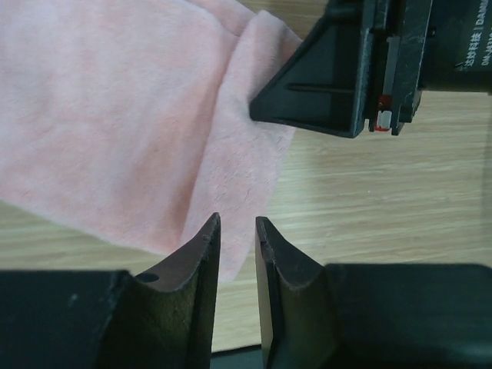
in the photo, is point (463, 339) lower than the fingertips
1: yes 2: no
1
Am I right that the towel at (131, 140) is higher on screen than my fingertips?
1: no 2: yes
2
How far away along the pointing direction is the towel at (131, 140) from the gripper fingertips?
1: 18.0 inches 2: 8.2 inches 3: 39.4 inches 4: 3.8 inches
4
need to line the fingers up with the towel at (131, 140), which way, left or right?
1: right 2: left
2
